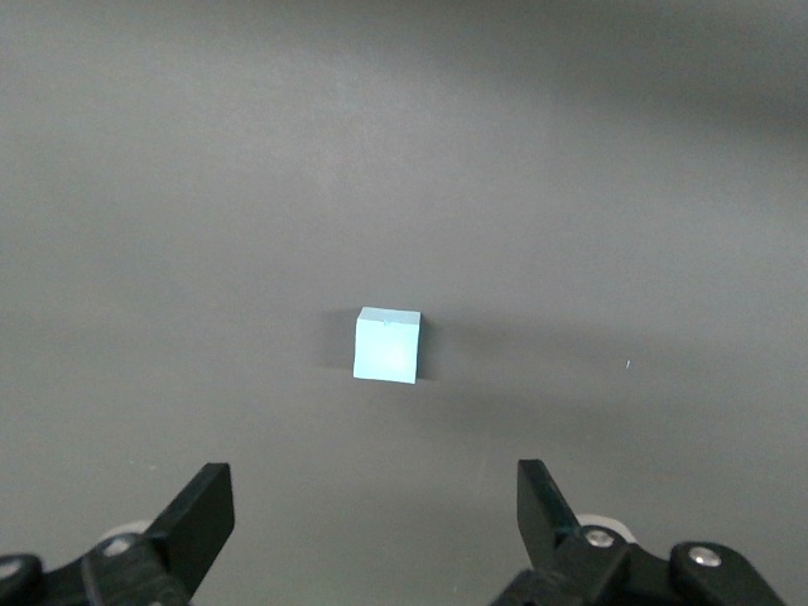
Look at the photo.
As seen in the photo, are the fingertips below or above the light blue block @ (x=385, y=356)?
below
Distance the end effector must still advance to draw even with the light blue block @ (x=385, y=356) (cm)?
30.3 centimeters
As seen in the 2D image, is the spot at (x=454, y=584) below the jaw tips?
yes
